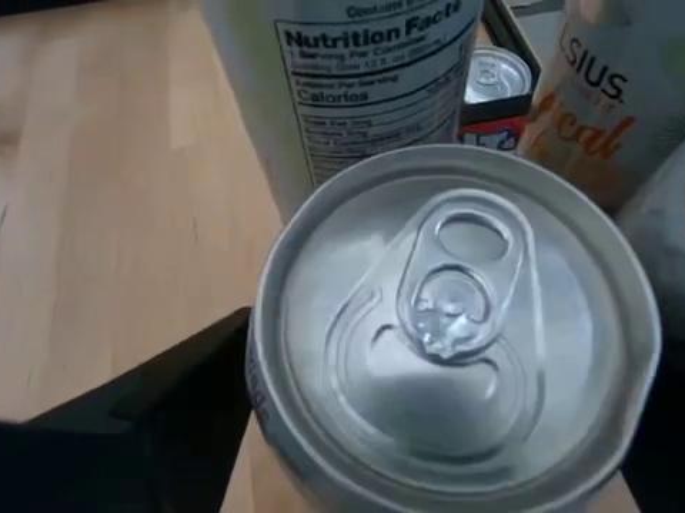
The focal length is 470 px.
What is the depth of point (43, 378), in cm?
32.8
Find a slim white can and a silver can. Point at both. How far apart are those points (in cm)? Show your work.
Slim white can: pixel (347, 69), depth ≈ 8.1 cm
Silver can: pixel (454, 341), depth ≈ 6.9 cm
Difference across the image ≈ 4.9 cm
Depth difference = 8.1 − 6.9 = 1.2 cm
Total distance = √(difference across the image² + depth difference²) = √(4.9² + 1.2²) = 5.0 cm
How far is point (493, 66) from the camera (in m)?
0.291
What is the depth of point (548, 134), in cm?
14.3
